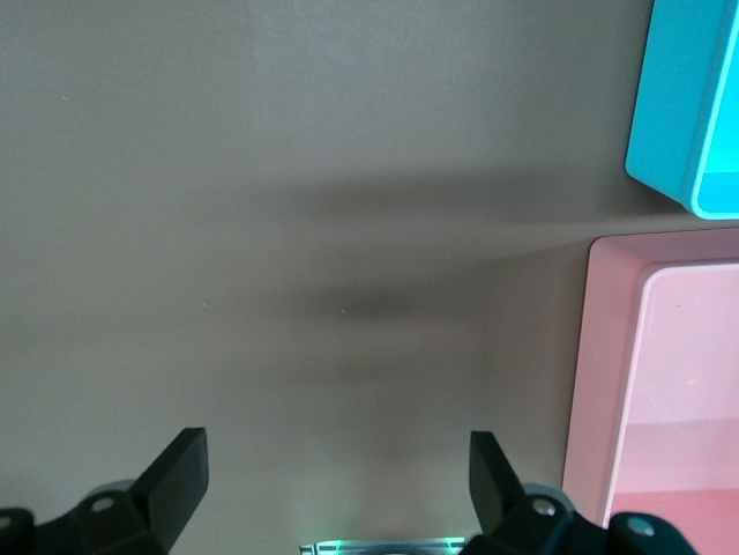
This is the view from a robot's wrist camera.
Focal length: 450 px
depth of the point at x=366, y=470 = 47.8 cm.
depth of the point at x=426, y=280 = 39.6 cm.
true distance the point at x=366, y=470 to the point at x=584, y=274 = 29.7 cm.
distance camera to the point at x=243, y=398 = 44.5 cm.
